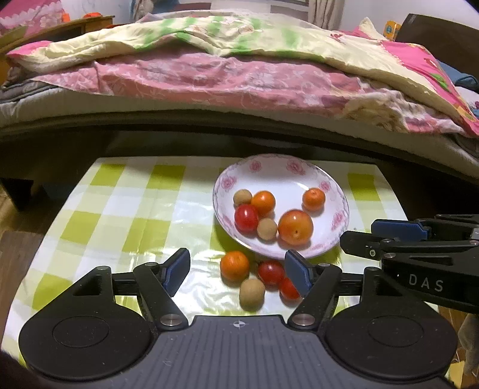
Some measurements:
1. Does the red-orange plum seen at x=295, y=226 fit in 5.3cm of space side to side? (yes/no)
yes
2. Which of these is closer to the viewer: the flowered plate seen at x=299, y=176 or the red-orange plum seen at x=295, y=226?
The red-orange plum is closer.
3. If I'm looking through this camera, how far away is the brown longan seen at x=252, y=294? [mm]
Roughly 215mm.
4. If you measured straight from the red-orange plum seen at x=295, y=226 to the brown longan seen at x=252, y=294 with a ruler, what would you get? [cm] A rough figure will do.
9cm
